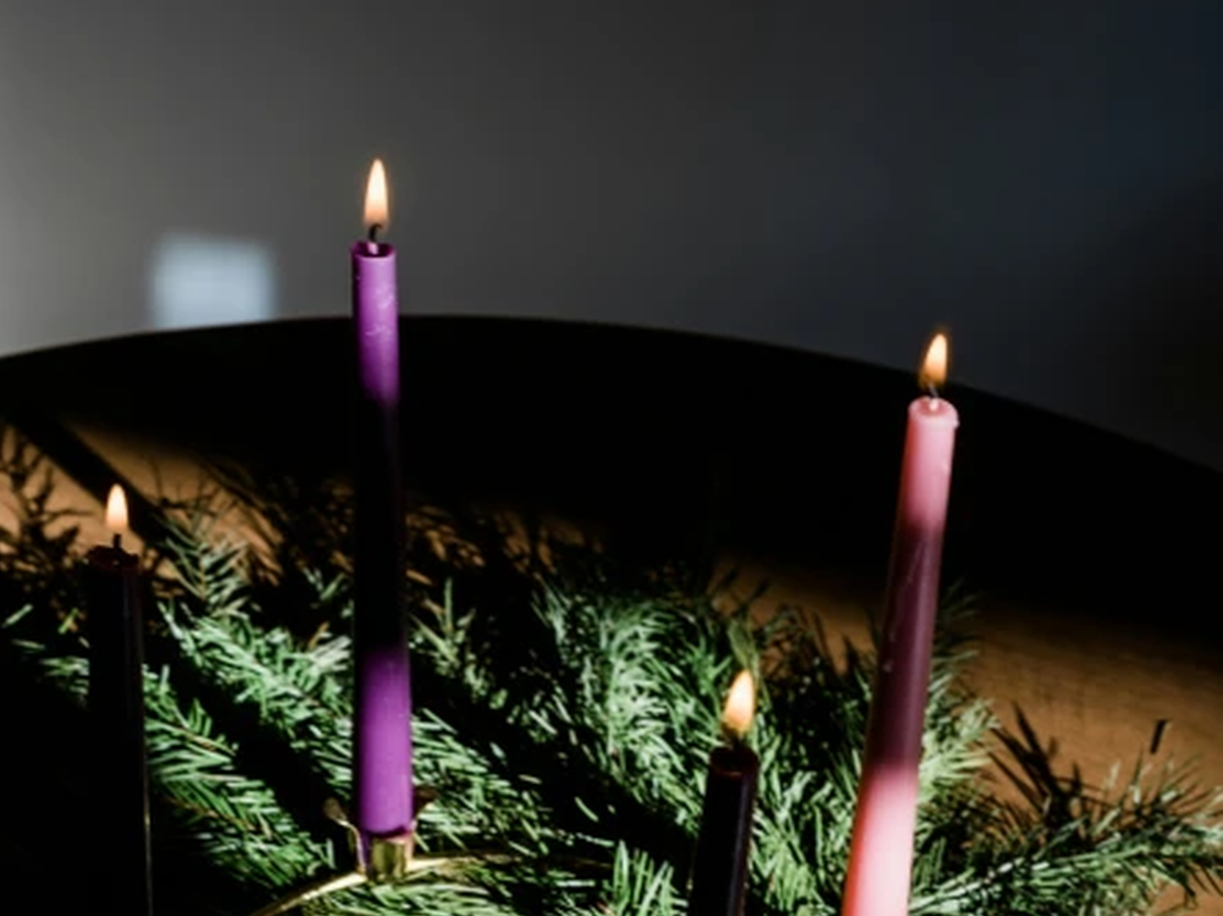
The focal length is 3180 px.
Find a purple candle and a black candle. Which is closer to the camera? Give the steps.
Purple candle: pixel (380, 560), depth ≈ 121.4 cm
Black candle: pixel (117, 884), depth ≈ 99.1 cm
Depths: 99.1 < 121.4
Closer: black candle
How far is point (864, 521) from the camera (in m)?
1.588
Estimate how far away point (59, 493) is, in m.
1.550
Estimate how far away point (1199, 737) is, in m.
1.425
